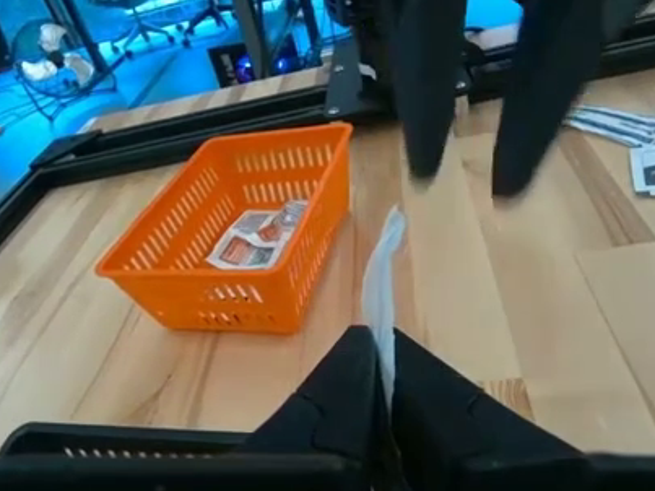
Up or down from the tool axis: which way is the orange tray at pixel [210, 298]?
down

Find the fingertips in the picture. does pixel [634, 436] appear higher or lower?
Lower

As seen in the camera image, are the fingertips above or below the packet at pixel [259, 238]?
Below

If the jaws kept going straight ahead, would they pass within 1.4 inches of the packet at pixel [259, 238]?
No

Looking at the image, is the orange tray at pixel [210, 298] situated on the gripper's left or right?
left

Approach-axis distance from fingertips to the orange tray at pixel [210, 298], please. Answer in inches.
6.5

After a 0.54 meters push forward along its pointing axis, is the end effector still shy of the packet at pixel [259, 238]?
No

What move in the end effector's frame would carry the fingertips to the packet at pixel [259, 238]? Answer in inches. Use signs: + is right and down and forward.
-2.3, 2.1, 9.9

